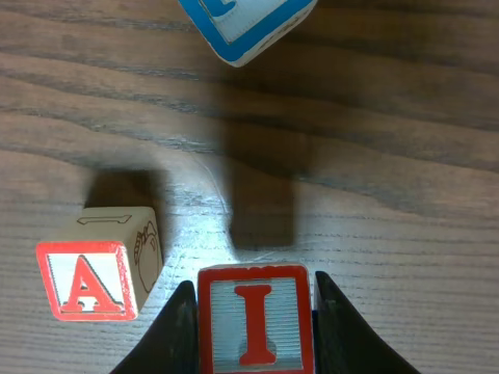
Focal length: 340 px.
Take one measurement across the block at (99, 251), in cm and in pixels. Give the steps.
Actual span ≈ 4.0 cm
Edge pixels: (98, 208), (101, 320)
Span in pixels = √((101 - 98)² + (320 - 208)²) = 112 px
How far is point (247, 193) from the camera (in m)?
0.127
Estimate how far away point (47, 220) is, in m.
0.135
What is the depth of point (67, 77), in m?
0.118
